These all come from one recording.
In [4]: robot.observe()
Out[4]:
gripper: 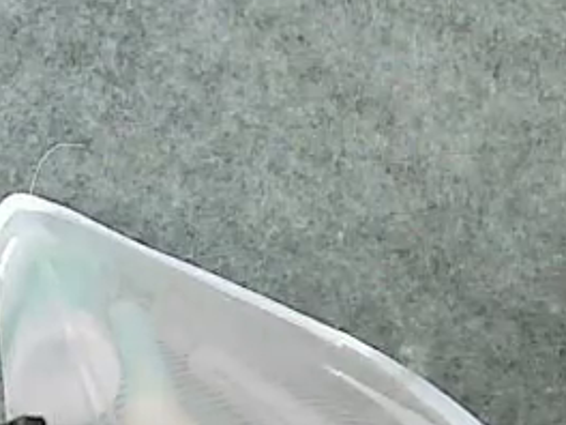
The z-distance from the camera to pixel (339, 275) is 301 mm.
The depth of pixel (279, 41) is 303 mm.
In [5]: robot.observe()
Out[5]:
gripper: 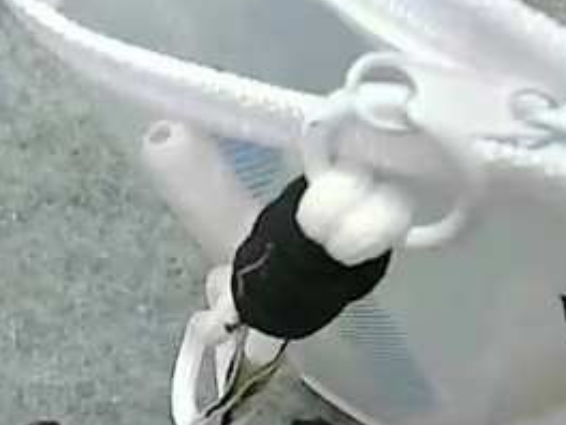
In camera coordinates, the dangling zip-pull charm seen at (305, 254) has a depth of 152 mm.
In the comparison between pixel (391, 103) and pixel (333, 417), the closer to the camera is pixel (391, 103).
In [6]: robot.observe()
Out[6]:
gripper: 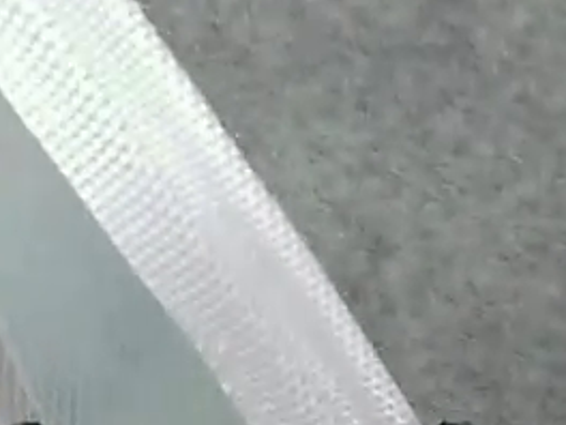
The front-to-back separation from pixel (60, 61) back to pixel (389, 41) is 266 mm.
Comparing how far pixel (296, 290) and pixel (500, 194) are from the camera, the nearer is pixel (296, 290).
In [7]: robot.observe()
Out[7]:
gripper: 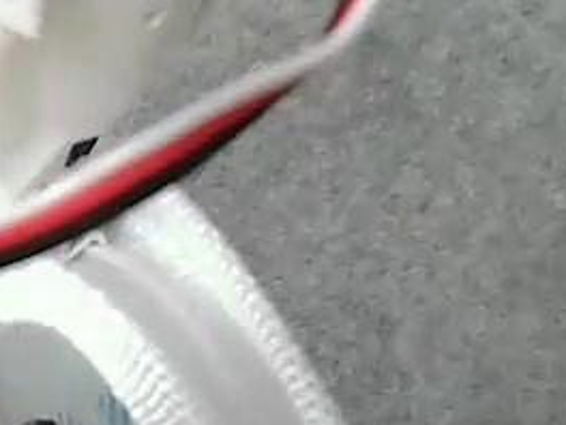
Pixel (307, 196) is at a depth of 408 mm.
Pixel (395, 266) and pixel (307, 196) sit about 52 mm from each other.
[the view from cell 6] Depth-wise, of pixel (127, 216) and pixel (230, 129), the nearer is pixel (127, 216).
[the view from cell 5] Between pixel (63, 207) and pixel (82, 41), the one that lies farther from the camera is pixel (63, 207).
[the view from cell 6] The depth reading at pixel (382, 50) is 376 mm.
